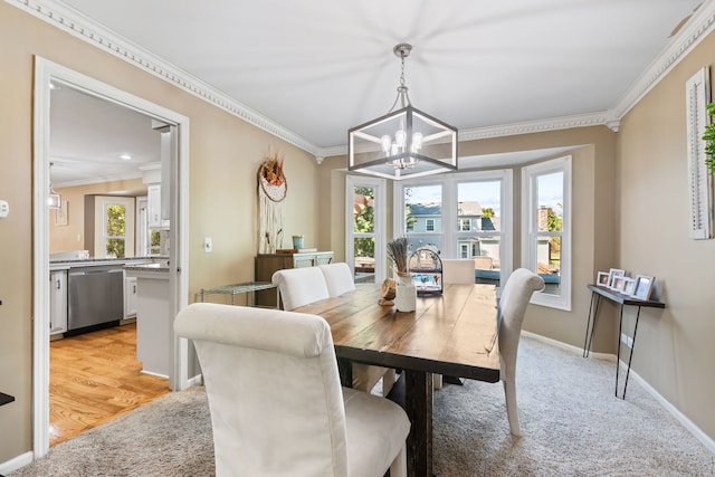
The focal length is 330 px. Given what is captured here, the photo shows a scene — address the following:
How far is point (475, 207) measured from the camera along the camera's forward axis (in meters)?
4.41

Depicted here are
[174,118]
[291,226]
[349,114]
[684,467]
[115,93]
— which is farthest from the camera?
[291,226]

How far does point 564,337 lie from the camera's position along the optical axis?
141 inches

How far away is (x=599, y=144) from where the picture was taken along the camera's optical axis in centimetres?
329

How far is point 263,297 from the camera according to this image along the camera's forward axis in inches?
133

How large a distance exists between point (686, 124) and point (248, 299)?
3.66 meters

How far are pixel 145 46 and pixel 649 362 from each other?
435 centimetres

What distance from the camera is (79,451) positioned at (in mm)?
1802

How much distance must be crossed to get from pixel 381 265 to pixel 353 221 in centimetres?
75

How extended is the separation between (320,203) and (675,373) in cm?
385

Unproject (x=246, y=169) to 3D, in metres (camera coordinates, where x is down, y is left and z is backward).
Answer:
(-0.69, 1.11, -3.25)

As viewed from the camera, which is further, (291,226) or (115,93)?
(291,226)

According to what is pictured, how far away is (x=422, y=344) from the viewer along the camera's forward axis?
1269 millimetres

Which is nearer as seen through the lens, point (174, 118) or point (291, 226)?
point (174, 118)

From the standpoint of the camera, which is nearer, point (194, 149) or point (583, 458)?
point (583, 458)

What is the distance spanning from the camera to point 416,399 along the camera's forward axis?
1.40 m

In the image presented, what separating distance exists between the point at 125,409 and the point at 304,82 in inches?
109

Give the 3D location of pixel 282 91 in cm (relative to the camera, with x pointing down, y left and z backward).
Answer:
(-128, 66, -284)

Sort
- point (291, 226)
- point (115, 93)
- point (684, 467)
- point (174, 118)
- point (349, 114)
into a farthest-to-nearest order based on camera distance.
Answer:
1. point (291, 226)
2. point (349, 114)
3. point (174, 118)
4. point (115, 93)
5. point (684, 467)

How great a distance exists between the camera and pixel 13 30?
5.47 feet

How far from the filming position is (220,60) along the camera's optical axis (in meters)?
2.37

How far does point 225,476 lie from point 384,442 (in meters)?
0.56

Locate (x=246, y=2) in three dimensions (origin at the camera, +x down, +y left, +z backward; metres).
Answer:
(-1.28, 0.61, -1.78)
